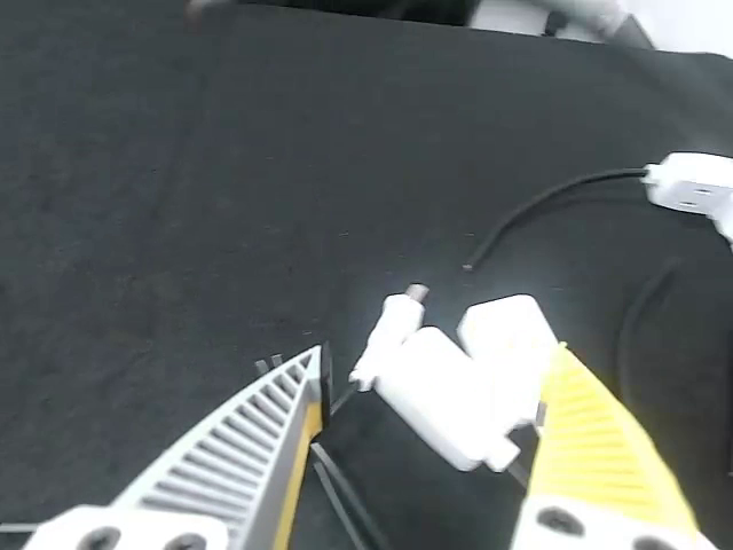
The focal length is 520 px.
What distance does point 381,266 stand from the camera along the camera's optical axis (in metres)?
0.25

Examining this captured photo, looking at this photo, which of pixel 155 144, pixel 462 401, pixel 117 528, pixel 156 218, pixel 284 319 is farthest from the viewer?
pixel 155 144

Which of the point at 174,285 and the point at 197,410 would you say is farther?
the point at 174,285

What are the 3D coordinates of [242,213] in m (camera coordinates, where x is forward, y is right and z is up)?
(0.258, -0.056, 0.027)

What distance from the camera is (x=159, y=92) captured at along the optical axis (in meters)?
0.31

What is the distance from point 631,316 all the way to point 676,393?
3.9 centimetres

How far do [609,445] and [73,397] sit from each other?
0.601 feet

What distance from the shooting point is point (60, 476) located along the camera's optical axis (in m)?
0.18

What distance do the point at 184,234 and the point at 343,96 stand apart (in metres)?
0.14

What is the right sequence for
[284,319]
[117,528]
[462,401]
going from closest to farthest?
[117,528] < [462,401] < [284,319]

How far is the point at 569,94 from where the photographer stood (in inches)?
14.06

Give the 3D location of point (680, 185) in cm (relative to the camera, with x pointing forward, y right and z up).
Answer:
(28.0, 17.5, 4.5)

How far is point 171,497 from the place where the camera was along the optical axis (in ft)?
0.26

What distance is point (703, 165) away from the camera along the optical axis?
0.28m

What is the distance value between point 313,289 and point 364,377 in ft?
0.19

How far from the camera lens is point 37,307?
214mm

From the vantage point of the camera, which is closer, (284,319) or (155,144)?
(284,319)

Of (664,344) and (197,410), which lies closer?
(197,410)

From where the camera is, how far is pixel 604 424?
8.8cm

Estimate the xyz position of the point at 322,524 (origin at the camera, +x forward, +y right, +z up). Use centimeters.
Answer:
(17.8, -1.1, -8.7)

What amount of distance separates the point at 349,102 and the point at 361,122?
0.02 meters

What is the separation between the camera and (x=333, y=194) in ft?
0.90

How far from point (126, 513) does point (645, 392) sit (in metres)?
0.22
